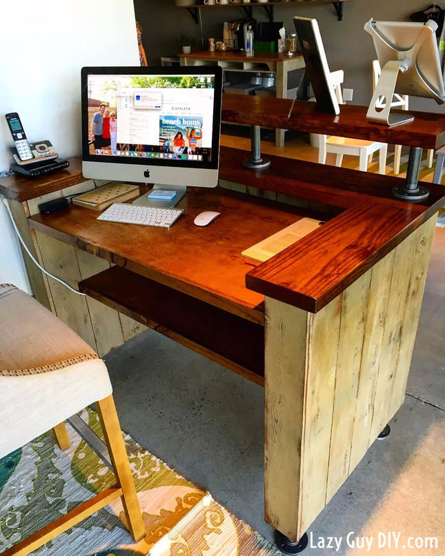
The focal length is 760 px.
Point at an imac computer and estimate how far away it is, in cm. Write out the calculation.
Pixel: (152, 125)
Edges: (83, 114), (219, 135)
Span in pixels = sqrt((219 - 83)^2 + (135 - 114)^2) = 138 px
Actual span: about 47.0 cm
Depth = focal length * actual span / span in pixels = 760 * 47.0 / 138 = 258.8 cm
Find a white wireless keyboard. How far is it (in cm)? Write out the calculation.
Pixel: (141, 215)
Edges: (97, 216), (179, 216)
Span in pixels = 179 - 97 = 82 px
Actual span: about 27.2 cm
Depth = focal length * actual span / span in pixels = 760 * 27.2 / 82 = 252.1 cm
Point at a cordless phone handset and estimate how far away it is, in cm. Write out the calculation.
Pixel: (18, 136)
Edges: (10, 112), (27, 159)
Span in pixels = sqrt((27 - 10)^2 + (159 - 112)^2) = 50 px
Actual span: about 17.4 cm
Depth = focal length * actual span / span in pixels = 760 * 17.4 / 50 = 264.5 cm
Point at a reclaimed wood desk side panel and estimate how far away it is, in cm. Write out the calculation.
Pixel: (337, 381)
Edges: (270, 521), (433, 218)
Span in pixels = sqrt((433 - 270)^2 + (521 - 218)^2) = 344 px
Actual span: about 98.5 cm
Depth = focal length * actual span / span in pixels = 760 * 98.5 / 344 = 217.6 cm
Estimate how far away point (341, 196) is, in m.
2.418
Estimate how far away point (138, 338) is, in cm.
319.4
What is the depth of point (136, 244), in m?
2.356
